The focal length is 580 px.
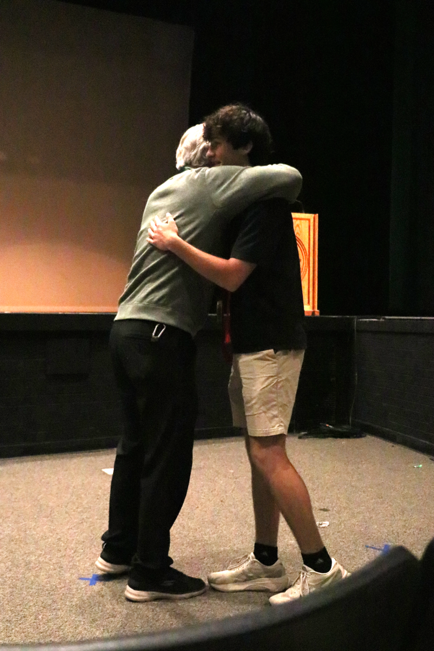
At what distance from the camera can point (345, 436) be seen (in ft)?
11.0

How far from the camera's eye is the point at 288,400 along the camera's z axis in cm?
141

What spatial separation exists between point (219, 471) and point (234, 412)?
1.21m

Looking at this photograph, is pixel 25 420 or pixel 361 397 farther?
pixel 361 397

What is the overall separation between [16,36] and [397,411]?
4051mm

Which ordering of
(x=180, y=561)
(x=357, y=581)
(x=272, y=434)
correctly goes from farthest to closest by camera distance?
(x=180, y=561), (x=272, y=434), (x=357, y=581)

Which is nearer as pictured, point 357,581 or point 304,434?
point 357,581

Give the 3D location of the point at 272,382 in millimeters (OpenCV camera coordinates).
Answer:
(132, 135, 1378)

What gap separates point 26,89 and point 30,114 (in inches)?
7.3

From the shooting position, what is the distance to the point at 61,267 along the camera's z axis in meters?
4.88

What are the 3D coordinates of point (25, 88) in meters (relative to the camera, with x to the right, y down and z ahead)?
(-1.54, -1.91, 4.65)

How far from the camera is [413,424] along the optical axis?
3.03m

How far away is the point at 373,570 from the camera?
337 millimetres

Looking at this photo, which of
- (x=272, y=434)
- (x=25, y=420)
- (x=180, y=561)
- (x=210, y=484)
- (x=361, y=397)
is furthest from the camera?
(x=361, y=397)

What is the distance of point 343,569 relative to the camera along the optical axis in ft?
4.66

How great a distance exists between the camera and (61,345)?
2980 mm

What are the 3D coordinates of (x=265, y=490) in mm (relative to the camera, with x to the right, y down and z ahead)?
(124, 426, 1494)

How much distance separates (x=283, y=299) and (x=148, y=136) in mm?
4048

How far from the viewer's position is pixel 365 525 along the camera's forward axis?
1964mm

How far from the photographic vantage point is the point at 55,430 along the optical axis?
117 inches

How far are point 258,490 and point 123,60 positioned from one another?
445cm

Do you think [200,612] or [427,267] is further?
[427,267]

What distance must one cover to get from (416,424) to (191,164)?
2.10m
